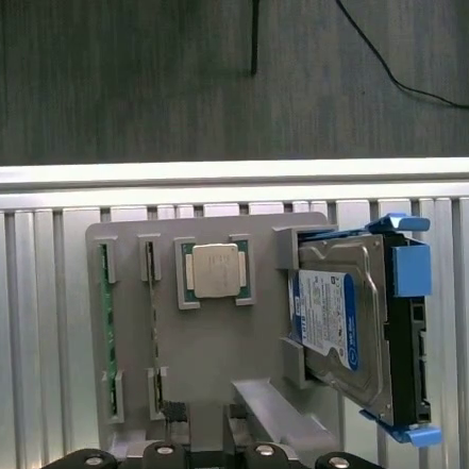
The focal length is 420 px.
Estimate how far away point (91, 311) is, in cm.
35.0
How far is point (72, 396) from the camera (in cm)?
35.2
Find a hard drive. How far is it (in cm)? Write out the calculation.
Pixel: (340, 318)
Edges: (355, 235), (362, 407)
Size in the image = sqrt((362 - 355)^2 + (407 - 235)^2) = 172 px
True size: about 10.1 cm
Depth = focal length * true size / size in the image = 420 * 10.1 / 172 = 24.7 cm
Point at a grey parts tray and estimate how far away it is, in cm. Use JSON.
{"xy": [197, 351], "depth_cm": 35.4}
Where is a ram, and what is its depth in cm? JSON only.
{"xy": [154, 329], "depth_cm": 34.6}
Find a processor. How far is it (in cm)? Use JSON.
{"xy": [213, 269], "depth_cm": 34.3}
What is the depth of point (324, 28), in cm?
126.2
